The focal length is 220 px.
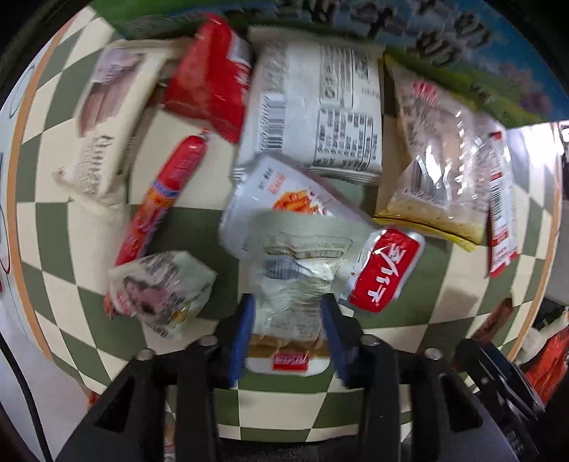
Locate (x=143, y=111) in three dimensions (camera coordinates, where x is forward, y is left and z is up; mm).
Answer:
(88, 82, 74)

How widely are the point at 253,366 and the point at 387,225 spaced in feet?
0.392

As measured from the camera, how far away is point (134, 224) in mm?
101

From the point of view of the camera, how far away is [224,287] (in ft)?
0.377

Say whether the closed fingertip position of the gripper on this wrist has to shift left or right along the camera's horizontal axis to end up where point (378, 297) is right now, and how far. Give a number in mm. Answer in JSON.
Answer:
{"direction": "right", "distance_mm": 54}

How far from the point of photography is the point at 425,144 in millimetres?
87

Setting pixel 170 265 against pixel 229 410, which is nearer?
pixel 170 265

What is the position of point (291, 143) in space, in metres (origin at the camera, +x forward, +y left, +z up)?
(0.094, -0.002, 0.046)

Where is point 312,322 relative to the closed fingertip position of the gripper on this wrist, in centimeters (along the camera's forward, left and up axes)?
(-1.2, -1.5, -1.2)

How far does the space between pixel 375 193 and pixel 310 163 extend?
41mm

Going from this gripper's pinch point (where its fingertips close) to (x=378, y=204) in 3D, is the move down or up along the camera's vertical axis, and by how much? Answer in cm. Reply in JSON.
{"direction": "up", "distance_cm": 5.5}

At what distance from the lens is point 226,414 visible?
14.1cm

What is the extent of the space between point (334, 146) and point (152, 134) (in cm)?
9.6

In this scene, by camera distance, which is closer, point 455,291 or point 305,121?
point 305,121

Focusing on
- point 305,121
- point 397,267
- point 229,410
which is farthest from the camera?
point 229,410

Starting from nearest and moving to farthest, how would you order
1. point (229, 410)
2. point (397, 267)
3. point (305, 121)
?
point (305, 121) → point (397, 267) → point (229, 410)

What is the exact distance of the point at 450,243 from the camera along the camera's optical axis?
12.1 centimetres

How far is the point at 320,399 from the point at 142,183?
0.653ft

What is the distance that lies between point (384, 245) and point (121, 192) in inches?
5.96

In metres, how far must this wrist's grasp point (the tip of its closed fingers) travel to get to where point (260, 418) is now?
0.124

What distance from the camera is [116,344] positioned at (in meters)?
0.120

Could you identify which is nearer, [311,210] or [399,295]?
[311,210]

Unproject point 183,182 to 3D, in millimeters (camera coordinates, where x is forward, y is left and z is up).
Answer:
(99, 52, 30)

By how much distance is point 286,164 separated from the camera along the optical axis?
9.2 centimetres

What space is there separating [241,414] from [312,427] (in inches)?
2.88

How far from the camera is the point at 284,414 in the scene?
14.4 centimetres

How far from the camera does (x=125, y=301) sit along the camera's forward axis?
10.7 centimetres
